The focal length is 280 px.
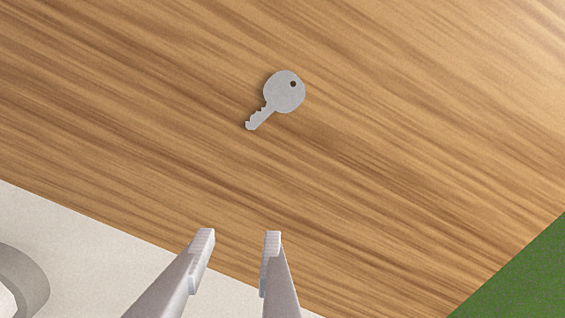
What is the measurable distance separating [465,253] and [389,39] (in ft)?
0.605

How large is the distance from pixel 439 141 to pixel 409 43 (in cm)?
7.1

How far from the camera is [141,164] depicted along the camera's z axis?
0.685ft

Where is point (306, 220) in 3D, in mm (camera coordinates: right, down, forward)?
(20, 49, 223)

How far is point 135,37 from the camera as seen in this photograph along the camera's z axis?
17.5 centimetres

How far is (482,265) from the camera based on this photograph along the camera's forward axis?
0.767ft

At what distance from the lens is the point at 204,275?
0.819 feet

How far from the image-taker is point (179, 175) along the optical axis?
0.692 ft

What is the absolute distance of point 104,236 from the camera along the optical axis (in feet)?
0.777

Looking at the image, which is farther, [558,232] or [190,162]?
[558,232]

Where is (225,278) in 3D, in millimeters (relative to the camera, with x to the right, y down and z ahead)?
(-52, 108, 250)

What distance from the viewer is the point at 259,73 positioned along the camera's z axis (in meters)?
0.181

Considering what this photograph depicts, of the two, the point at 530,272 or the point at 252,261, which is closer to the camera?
the point at 252,261

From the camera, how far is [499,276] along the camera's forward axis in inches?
19.73

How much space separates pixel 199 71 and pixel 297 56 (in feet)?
0.210

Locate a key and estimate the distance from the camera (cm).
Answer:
(278, 96), 18.3 cm

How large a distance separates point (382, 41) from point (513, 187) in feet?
0.488
